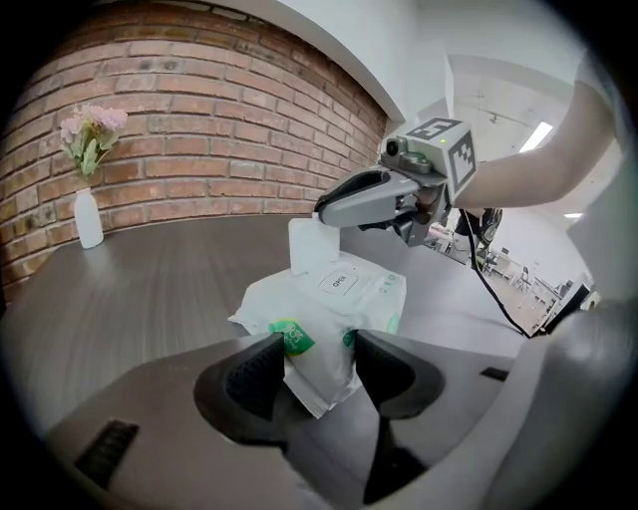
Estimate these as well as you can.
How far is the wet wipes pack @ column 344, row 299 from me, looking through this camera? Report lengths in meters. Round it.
0.12 m.
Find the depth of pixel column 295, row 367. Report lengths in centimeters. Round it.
9 cm.
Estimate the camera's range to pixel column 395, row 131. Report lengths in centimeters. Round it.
72 cm.
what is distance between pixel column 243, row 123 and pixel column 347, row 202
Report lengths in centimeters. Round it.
48 cm.
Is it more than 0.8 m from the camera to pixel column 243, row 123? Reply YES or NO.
NO.
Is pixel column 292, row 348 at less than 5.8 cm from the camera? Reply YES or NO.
NO.
